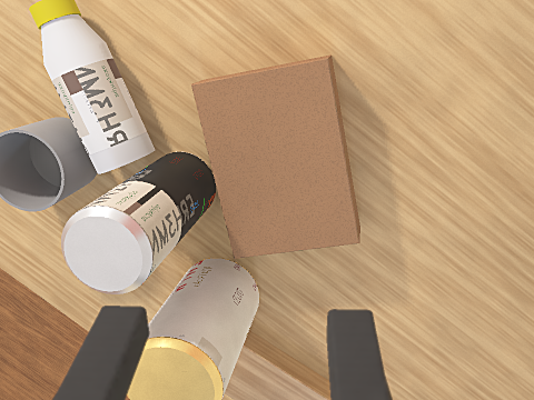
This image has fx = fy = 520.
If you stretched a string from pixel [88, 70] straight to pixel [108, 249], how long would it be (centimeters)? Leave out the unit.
13.7

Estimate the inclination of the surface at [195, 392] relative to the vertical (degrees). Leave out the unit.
90

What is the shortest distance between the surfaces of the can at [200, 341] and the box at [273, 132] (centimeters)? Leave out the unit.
1.7

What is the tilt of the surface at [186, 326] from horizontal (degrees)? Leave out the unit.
90

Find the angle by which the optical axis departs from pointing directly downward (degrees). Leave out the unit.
22

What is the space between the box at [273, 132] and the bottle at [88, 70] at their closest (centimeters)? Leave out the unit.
4.4

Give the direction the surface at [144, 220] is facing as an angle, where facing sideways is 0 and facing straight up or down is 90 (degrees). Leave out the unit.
1

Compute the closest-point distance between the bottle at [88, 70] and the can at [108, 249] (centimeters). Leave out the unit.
0.7

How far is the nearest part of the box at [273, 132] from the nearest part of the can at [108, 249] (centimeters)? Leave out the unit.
0.9

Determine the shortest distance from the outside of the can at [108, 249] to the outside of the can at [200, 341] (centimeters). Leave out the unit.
3.7

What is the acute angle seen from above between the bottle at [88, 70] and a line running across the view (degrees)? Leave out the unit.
68

